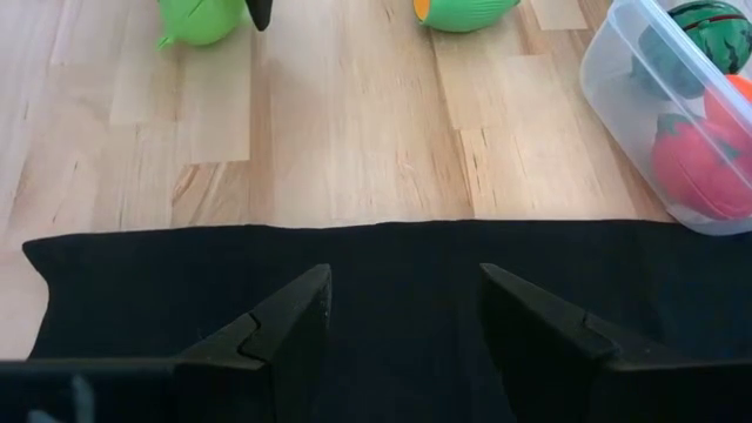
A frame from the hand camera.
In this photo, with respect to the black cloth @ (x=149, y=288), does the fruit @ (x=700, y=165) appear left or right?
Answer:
Right.
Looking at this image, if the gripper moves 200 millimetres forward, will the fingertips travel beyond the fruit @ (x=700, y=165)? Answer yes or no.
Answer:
Yes.
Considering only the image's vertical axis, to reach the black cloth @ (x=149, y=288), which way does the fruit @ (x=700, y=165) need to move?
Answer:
Down.
